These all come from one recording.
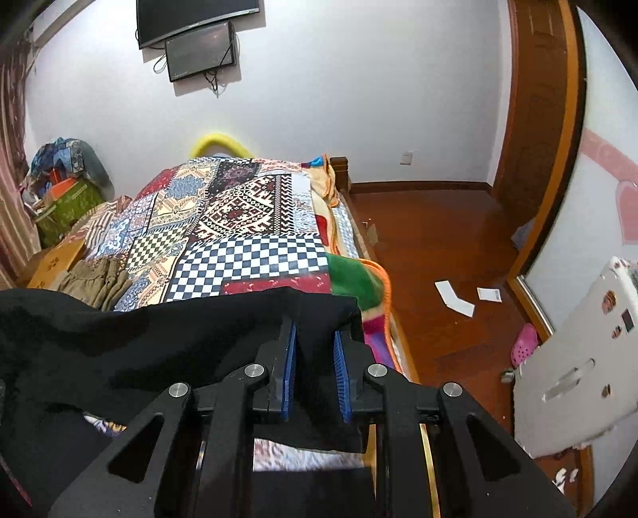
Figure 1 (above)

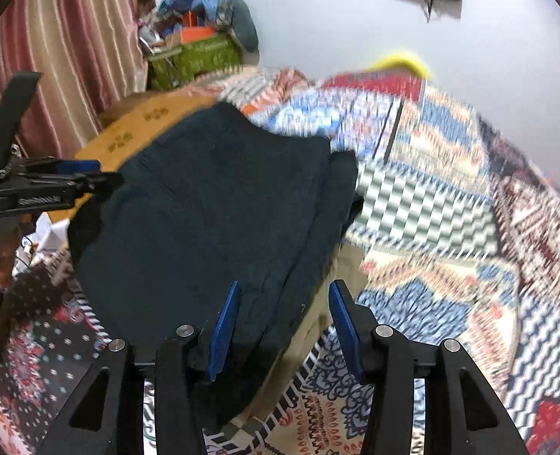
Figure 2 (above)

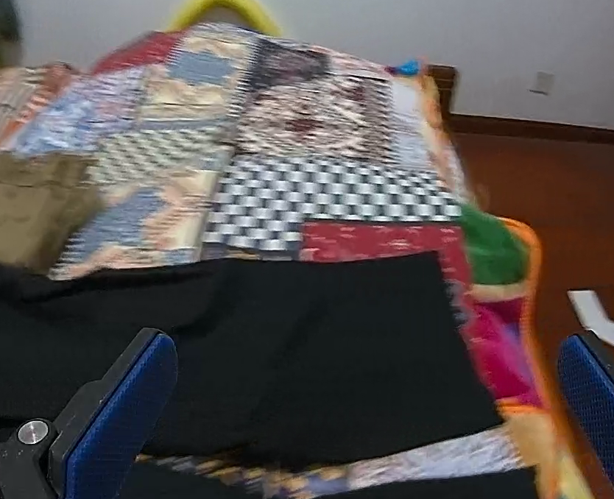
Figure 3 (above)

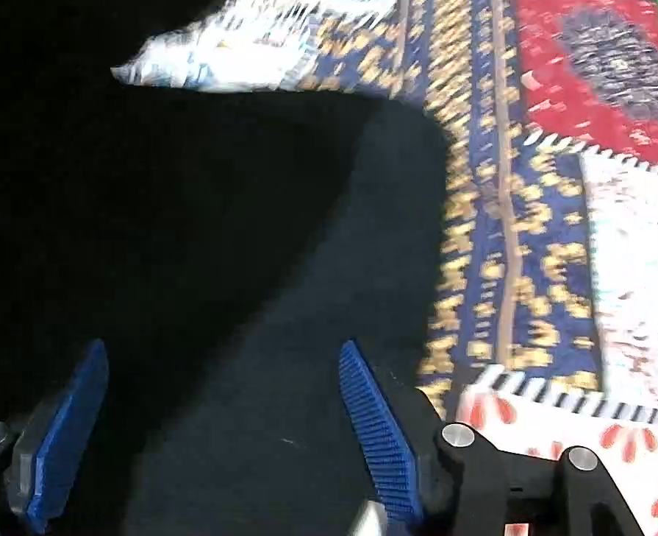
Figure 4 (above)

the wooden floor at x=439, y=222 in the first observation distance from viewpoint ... 132.8cm
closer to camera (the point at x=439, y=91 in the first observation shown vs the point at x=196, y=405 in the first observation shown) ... the point at x=196, y=405 in the first observation shown
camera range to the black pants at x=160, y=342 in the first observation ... 12.5cm
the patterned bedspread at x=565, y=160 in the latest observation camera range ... 23.2cm
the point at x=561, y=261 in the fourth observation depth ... 19.8cm
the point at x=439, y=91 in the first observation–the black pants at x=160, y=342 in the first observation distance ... 181.8cm
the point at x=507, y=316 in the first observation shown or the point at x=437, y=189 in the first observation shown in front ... the point at x=507, y=316 in the first observation shown
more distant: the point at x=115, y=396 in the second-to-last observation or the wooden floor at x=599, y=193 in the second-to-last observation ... the wooden floor at x=599, y=193 in the second-to-last observation
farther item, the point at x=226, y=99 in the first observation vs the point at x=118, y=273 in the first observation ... the point at x=226, y=99 in the first observation
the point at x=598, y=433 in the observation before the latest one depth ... 8.3cm
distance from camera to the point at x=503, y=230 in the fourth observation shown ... 19.6cm
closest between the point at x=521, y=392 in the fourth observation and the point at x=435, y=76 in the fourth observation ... the point at x=521, y=392 in the fourth observation
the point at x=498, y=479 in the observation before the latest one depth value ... 25.2cm
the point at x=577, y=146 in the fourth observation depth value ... 23.8cm
